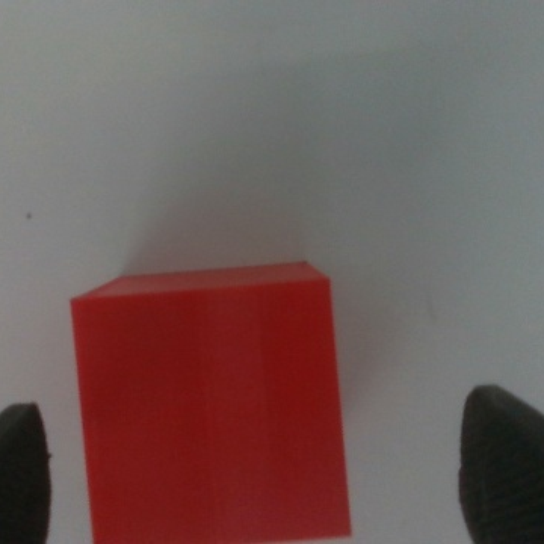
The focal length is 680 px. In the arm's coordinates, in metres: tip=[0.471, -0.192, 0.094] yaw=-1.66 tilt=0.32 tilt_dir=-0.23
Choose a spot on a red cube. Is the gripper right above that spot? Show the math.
Red cube: at (213, 420)
Spot straight below the gripper: (255, 427)
Gap right in the picture ≈ -0.008 m
Gap up in the picture ≈ 0.002 m
Picture right, in the arm's axes = (cos(yaw), sin(yaw)) = (cos(-1.66), sin(-1.66)) = (-0.089, -0.996)
Picture up, in the arm's axes = (-sin(yaw), cos(yaw)) = (0.996, -0.089)
Move = gap right × picture right + gap up × picture up = -0.008 × (-0.089, -0.996) + 0.002 × (0.996, -0.089) = (0.003, 0.008) m
New position = tip + move = (0.471, -0.192) + (0.003, 0.008) = (0.474, -0.184) m
Distance to move = √(0.003² + 0.008²) = 0.009 m
Lined up (within 0.02 m)? 0.009 < 0.02, so yes
